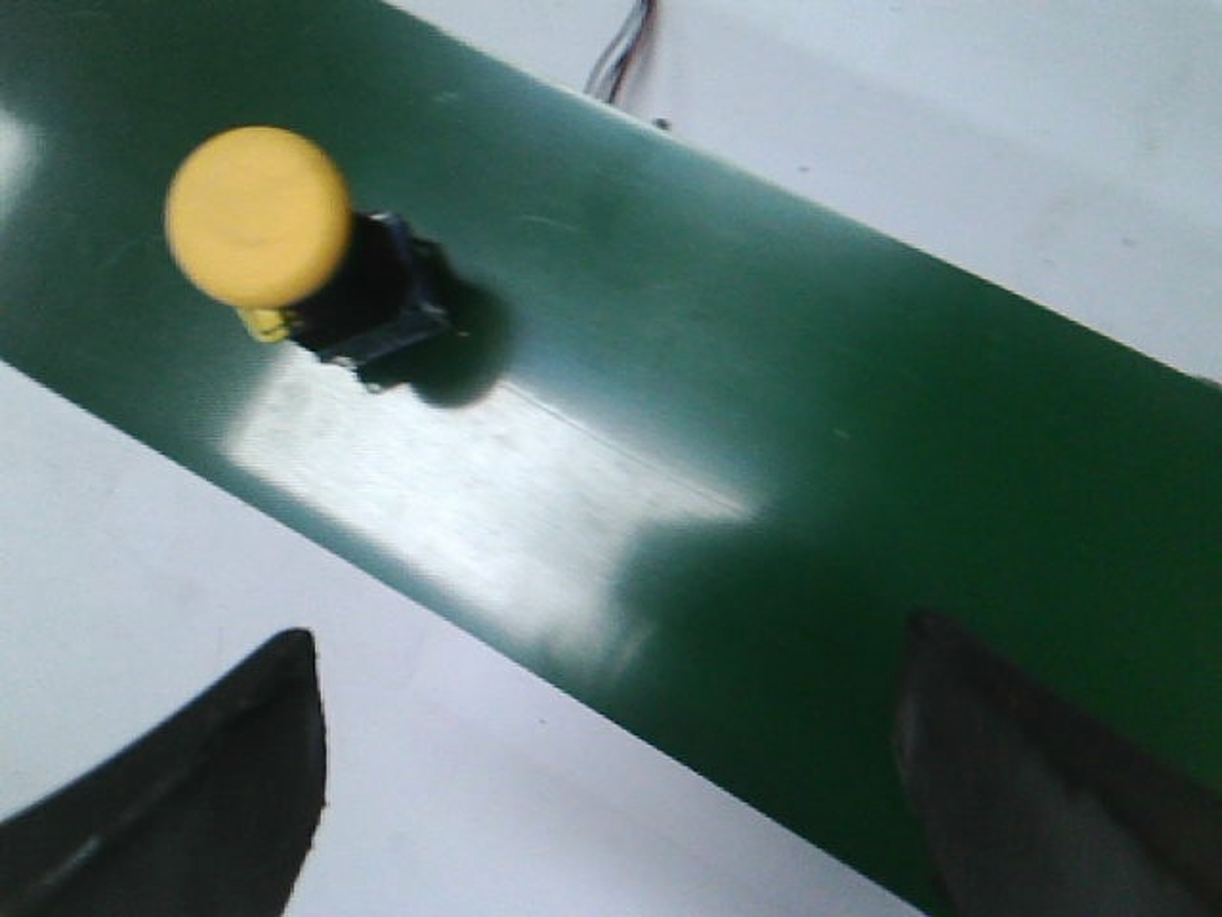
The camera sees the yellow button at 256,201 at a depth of 6.0 in.
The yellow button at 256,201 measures 1.2 in across.
